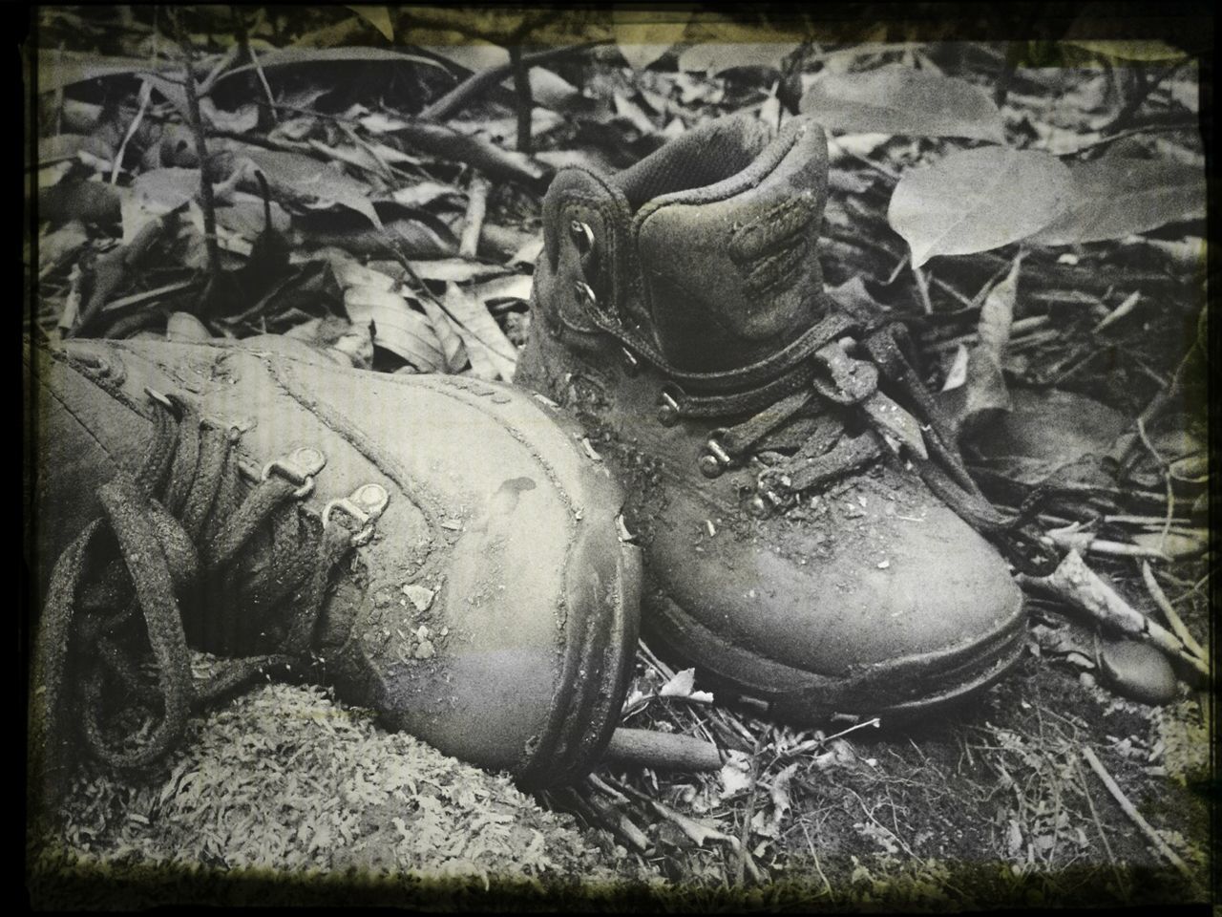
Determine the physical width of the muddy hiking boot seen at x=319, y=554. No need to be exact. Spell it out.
ten centimetres
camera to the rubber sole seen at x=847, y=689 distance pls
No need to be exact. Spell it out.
fifty-seven centimetres
